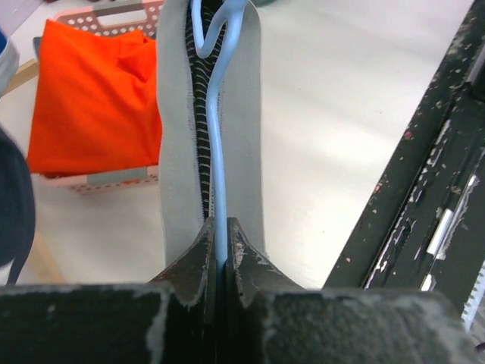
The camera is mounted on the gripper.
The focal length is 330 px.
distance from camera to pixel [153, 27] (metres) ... 0.537
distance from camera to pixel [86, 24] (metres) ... 0.517
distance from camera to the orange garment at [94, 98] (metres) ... 0.426
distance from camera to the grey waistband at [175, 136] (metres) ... 0.186
